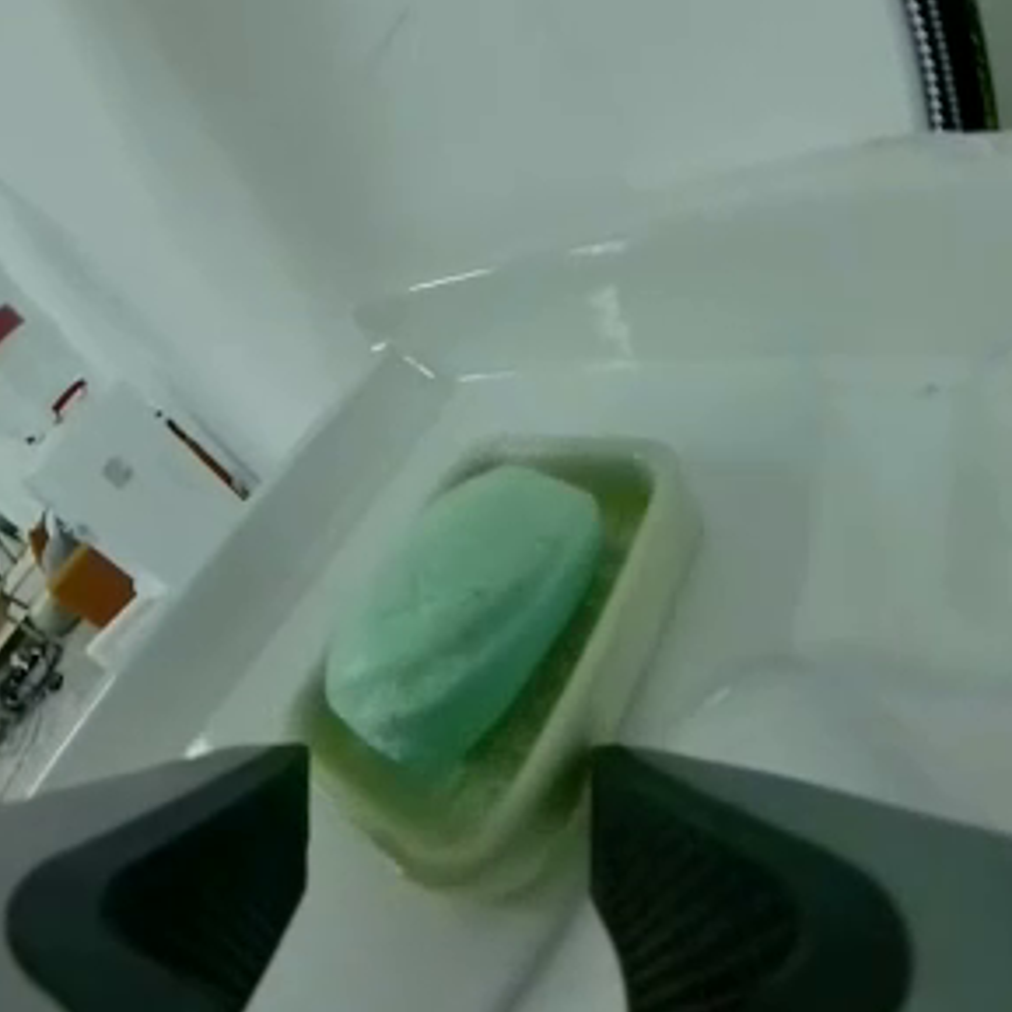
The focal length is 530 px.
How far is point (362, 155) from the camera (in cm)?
23.7
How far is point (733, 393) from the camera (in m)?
0.147
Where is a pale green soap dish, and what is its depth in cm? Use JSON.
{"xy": [460, 775], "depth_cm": 11.8}
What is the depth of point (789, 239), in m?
0.128
